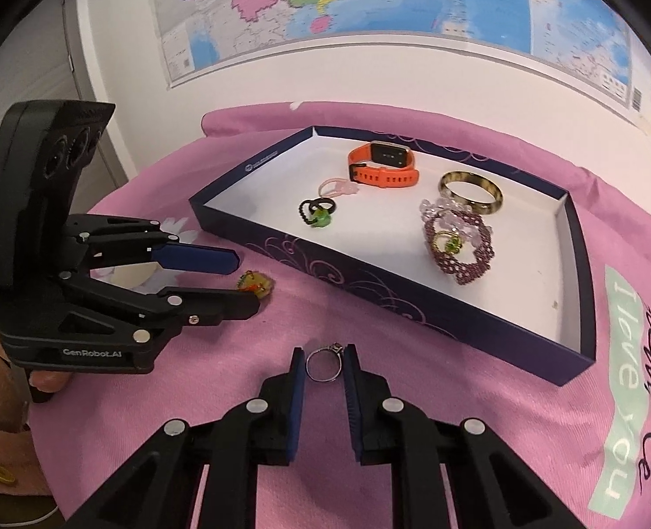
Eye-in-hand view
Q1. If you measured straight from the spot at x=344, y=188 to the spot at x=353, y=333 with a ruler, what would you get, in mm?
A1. Around 135 mm.

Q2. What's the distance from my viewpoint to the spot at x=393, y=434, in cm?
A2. Around 6.6 cm.

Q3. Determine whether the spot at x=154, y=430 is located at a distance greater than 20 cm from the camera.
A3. No.

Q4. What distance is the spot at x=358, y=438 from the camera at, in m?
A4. Around 0.067 m.

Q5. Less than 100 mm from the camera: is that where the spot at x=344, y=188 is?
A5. No.

